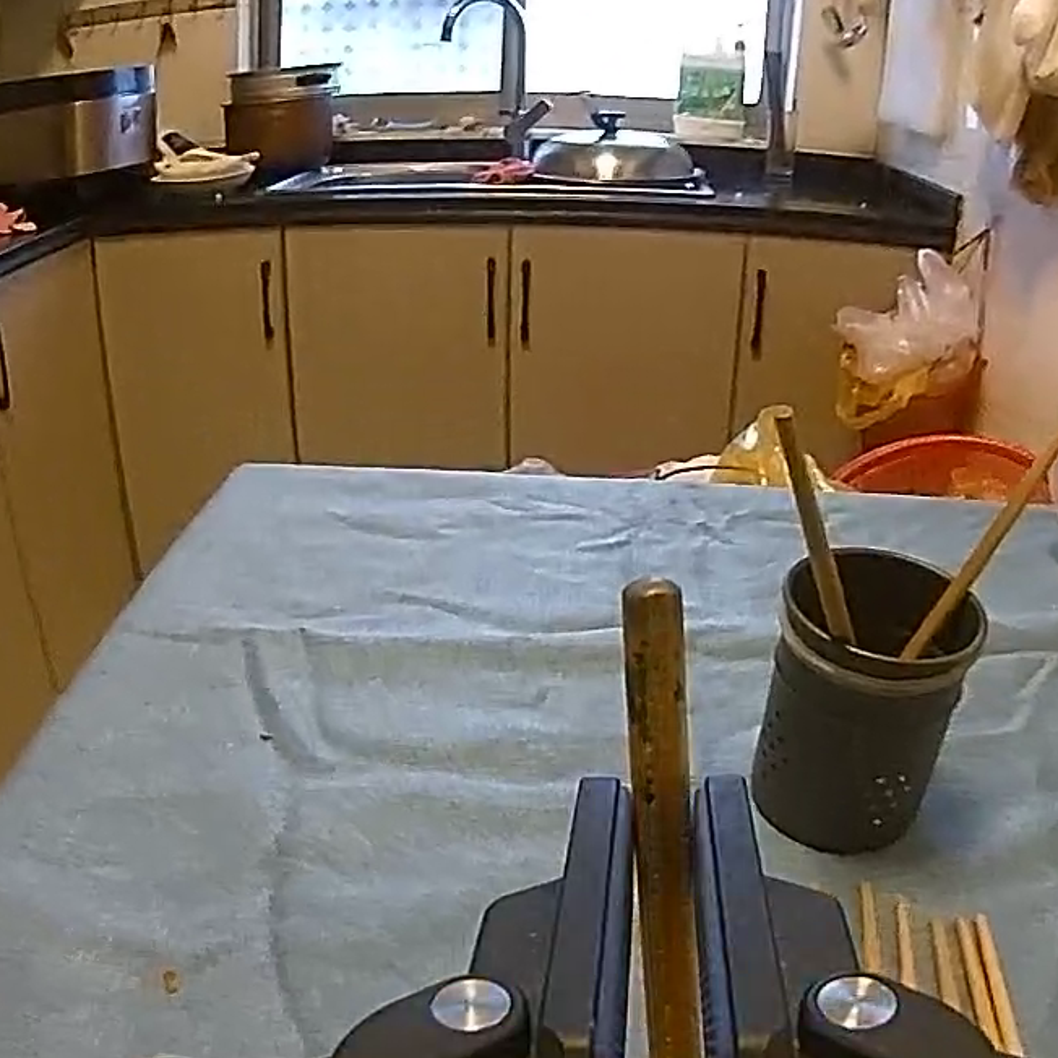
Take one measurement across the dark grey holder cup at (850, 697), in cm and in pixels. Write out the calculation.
Actual size ~ 12.7 cm
Edges: (794, 840), (906, 555)
Apparent size = sqrt((906 - 794)**2 + (840 - 555)**2) = 306 px
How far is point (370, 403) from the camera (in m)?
1.601
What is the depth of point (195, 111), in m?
1.800
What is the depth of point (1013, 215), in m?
1.287
